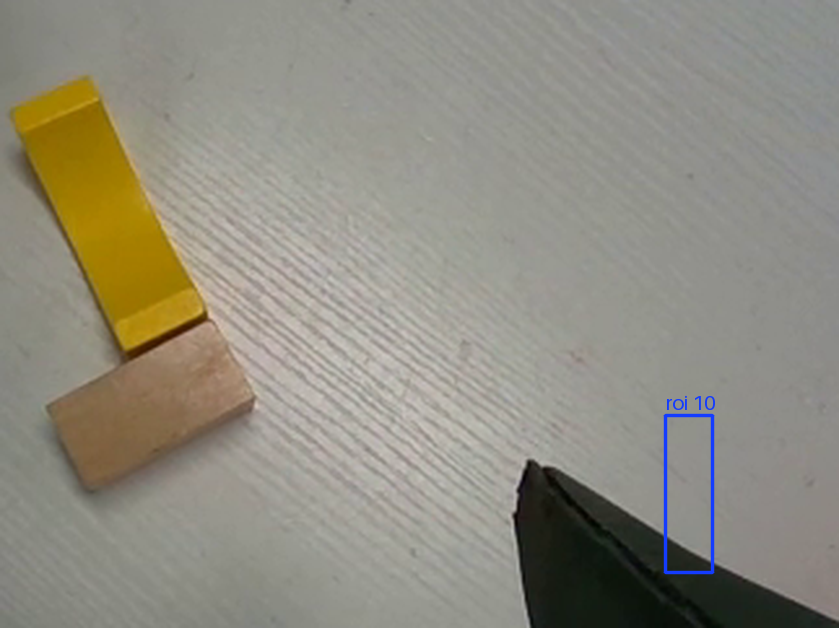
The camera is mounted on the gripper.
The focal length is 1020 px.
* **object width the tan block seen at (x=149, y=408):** 2.7 cm
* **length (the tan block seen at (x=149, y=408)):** 5.0 cm
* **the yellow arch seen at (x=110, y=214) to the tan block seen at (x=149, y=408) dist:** 5.8 cm
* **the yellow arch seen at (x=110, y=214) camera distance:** 28.4 cm
